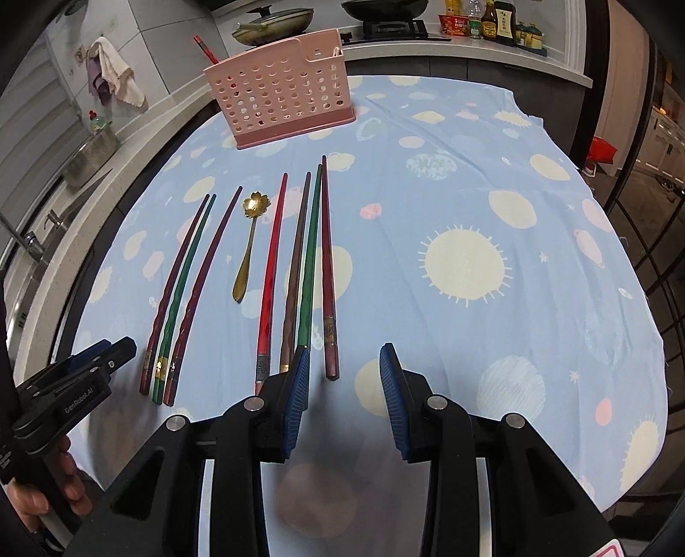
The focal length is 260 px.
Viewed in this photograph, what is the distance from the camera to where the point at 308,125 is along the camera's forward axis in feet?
1.06

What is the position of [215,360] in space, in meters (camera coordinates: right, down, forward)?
(-0.093, 0.052, 0.170)

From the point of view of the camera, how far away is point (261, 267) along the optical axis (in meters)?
0.21

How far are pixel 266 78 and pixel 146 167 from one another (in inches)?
14.39

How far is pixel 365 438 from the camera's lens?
5.09 inches

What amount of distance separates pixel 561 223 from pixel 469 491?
240 mm

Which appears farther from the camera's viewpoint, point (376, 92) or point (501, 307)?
point (376, 92)

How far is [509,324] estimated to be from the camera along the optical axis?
0.477 ft

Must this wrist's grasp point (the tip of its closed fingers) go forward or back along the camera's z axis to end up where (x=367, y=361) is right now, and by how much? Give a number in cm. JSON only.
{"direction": "forward", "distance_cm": 2.4}

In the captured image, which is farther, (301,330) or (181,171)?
(181,171)

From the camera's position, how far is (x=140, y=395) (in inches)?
6.41

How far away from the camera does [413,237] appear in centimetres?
19.4

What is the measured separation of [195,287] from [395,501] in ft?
0.73

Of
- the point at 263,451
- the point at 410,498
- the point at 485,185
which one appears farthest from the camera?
the point at 485,185

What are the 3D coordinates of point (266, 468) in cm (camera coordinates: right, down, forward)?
(-4.6, 10.7, 12.7)

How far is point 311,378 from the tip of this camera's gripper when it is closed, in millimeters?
37

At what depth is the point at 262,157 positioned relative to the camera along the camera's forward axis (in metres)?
0.31

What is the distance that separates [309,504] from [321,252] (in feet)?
0.56

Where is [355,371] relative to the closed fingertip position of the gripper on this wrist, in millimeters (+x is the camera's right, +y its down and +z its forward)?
(6, 13, 22)

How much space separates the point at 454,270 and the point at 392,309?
5.3cm

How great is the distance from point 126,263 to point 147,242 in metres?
0.04

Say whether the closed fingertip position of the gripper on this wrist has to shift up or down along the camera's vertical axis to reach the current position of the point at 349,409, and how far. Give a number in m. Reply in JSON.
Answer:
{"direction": "down", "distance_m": 0.032}

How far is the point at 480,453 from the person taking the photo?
6.4 cm

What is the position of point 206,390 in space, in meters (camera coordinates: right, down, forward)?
(-0.097, 0.072, 0.159)

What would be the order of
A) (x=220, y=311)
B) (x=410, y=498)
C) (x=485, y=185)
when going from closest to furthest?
(x=410, y=498), (x=220, y=311), (x=485, y=185)

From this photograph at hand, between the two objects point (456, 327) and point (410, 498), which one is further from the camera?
point (456, 327)

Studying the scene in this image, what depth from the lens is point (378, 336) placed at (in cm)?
16.0
